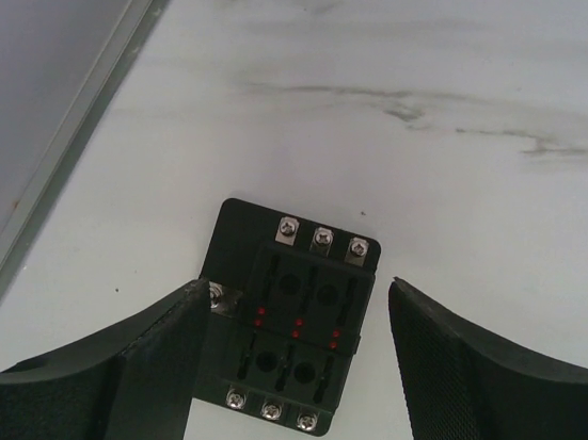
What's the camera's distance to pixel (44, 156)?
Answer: ~197 mm
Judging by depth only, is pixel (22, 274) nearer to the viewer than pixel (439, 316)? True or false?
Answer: False
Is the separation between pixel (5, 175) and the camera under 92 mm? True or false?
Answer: False
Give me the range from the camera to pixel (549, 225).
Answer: ~173 mm
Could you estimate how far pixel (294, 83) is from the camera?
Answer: ~183 mm
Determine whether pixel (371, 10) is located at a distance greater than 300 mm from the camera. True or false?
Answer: False
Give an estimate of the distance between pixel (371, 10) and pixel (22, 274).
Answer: ~191 mm
